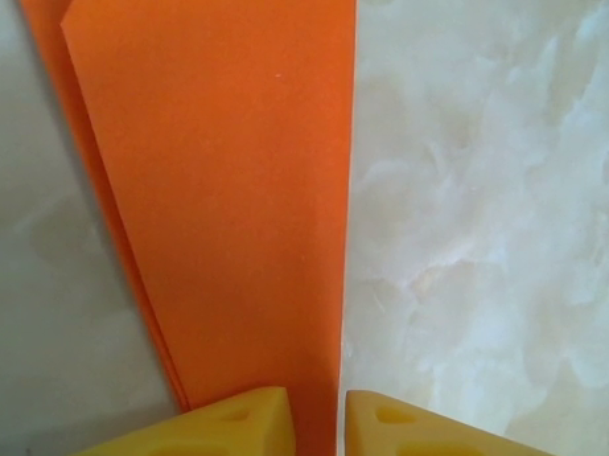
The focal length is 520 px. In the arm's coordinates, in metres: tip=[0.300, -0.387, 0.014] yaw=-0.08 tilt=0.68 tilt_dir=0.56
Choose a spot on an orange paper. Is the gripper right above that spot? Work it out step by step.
Orange paper: pixel (209, 21)
Where the gripper would land: (309, 411)
Offset right in the image ≈ -0.018 m
Offset up in the image ≈ 0.066 m
Image right, in the arm's axes = (cos(yaw), sin(yaw)) = (cos(-0.08), sin(-0.08)) = (0.997, -0.080)
Image up, in the arm's axes = (-sin(yaw), cos(yaw)) = (0.080, 0.997)
Move = offset right × image right + offset up × image up = -0.018 × (0.997, -0.080) + 0.066 × (0.080, 0.997) = (-0.013, 0.067) m
Target = tip + move = (0.300, -0.387) + (-0.013, 0.067) = (0.287, -0.320) m
Length of the move = √((-0.013)² + 0.067²) = 0.068 m
Lined up (within 0.02 m)? 0.068 ≥ 0.02, so no
